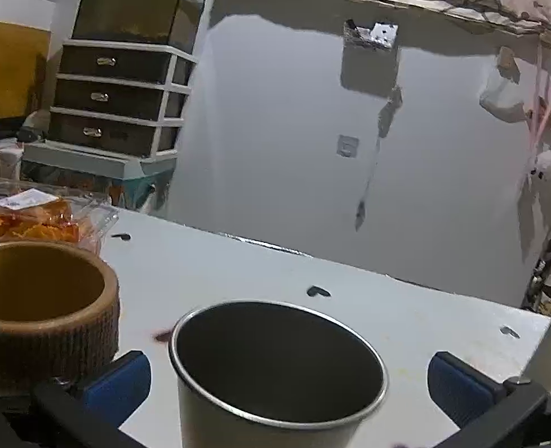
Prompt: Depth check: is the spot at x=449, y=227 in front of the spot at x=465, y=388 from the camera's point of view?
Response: nope

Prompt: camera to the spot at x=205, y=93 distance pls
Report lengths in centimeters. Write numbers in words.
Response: one hundred fourteen centimetres

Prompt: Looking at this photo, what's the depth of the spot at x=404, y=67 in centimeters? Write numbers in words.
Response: one hundred three centimetres

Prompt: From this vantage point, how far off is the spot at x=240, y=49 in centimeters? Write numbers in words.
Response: one hundred nine centimetres

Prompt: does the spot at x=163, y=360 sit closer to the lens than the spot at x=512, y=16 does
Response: yep

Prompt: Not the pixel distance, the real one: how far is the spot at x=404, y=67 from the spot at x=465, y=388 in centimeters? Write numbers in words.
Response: one hundred eight centimetres

